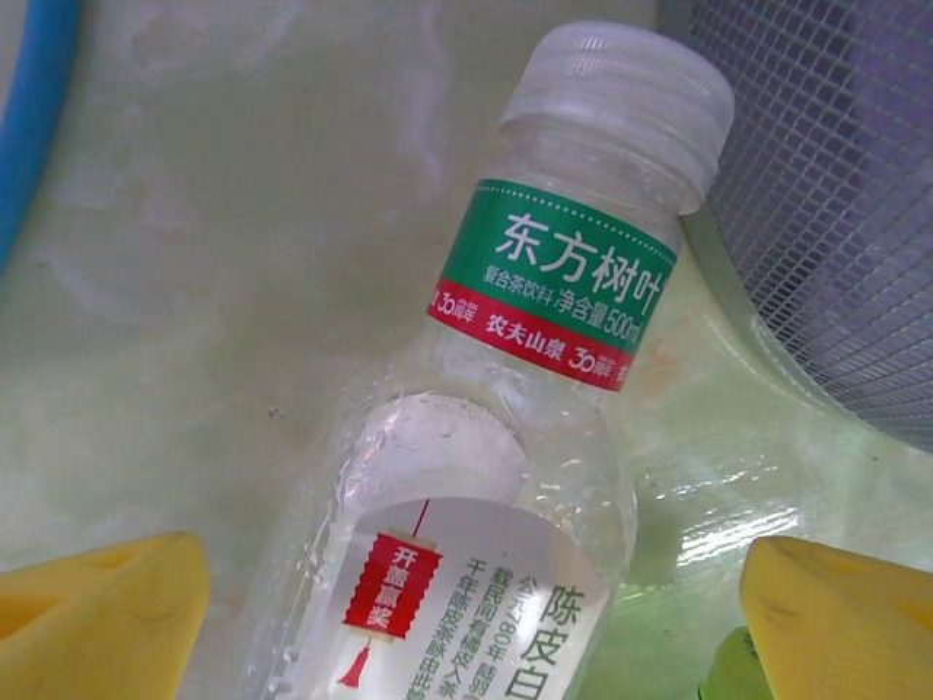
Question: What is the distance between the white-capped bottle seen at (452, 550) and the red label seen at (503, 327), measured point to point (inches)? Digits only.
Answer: 1.4

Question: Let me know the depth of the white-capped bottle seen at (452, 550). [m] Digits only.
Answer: 0.089

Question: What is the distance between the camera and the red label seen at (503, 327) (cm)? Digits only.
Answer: 9.5

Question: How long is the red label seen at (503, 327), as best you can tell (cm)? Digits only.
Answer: 3.7

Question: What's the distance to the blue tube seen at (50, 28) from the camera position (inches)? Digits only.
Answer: 4.5

